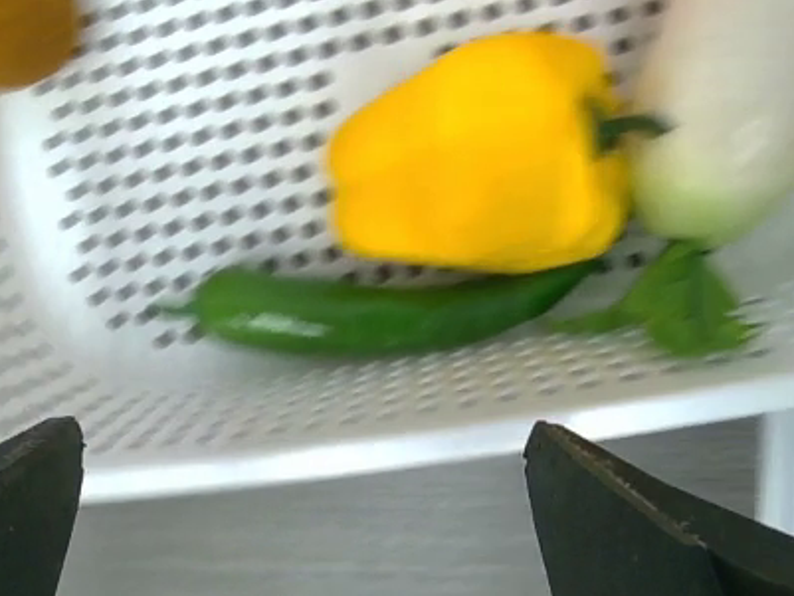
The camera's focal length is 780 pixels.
* **width (the yellow pepper located at (x=490, y=165)) (centimeters):** 9
* **Euclidean the green pepper located at (x=242, y=305)–the yellow pepper located at (x=490, y=165) (centimeters):** 10
* **farther one between the green pepper located at (x=242, y=305) and the yellow pepper located at (x=490, y=165):** green pepper
